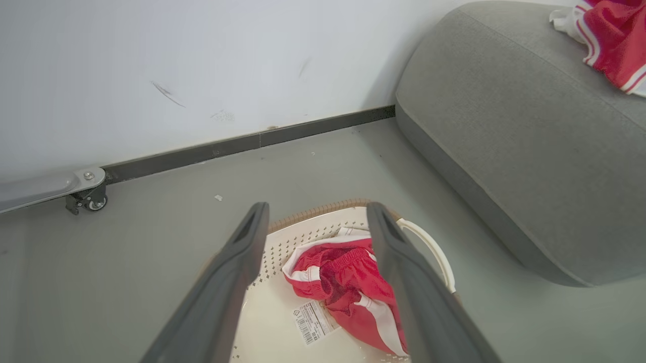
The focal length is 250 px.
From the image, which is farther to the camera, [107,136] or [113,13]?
[107,136]

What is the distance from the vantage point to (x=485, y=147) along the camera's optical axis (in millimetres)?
454

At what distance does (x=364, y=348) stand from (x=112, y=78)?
561 mm

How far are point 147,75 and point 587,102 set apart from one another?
65.0 cm

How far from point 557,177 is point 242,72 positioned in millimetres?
547

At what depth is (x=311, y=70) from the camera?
0.517 metres

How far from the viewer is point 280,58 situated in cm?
46.5

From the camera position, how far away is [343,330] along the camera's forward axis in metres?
0.385

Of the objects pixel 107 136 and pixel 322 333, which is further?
pixel 107 136

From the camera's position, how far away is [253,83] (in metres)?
0.482

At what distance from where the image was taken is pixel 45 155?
1.290 ft

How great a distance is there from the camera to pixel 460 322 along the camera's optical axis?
0.056m

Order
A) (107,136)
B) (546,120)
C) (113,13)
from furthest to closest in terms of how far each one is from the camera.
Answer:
(107,136)
(546,120)
(113,13)

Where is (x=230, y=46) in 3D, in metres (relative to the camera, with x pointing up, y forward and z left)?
(0.215, 0.409, 0.153)

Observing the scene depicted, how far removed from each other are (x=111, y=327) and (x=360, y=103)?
669 millimetres

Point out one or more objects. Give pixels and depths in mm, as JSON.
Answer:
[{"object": "small castor", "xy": [85, 199], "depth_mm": 422}, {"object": "cream-white basket", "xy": [313, 229], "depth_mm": 373}, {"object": "grey seat", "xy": [504, 131], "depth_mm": 418}]

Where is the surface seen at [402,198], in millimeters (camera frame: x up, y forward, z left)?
(-55, 585, -188)

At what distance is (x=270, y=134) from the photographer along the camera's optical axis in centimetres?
60.1
